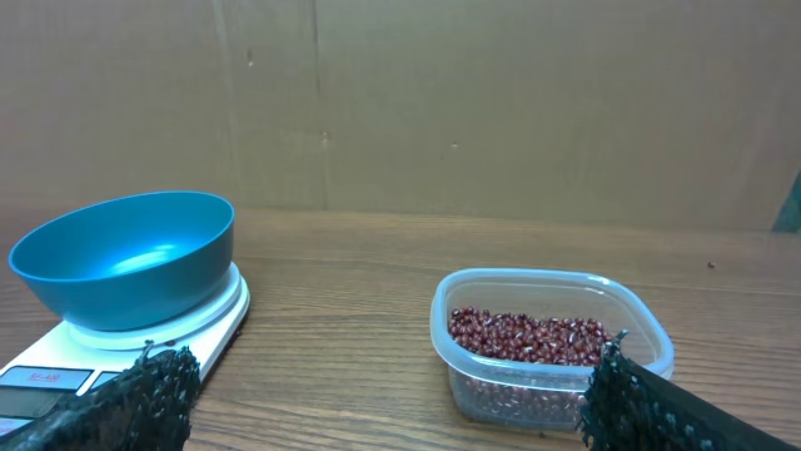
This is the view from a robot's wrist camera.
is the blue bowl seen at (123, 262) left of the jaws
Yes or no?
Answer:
yes
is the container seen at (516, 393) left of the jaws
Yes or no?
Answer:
no
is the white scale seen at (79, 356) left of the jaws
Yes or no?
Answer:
yes
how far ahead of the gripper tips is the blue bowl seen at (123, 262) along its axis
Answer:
The blue bowl seen at (123, 262) is 277mm ahead.
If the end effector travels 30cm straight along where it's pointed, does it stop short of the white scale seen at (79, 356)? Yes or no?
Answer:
no
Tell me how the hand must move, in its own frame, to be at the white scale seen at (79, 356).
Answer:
It's 254mm to the left, 158mm down and 174mm forward in the gripper's frame.
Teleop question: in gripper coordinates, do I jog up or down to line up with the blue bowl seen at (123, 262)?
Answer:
To aim directly at the blue bowl seen at (123, 262), the end effector must shift, in its own frame, down.
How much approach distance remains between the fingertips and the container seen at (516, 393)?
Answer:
Around 120mm to go.
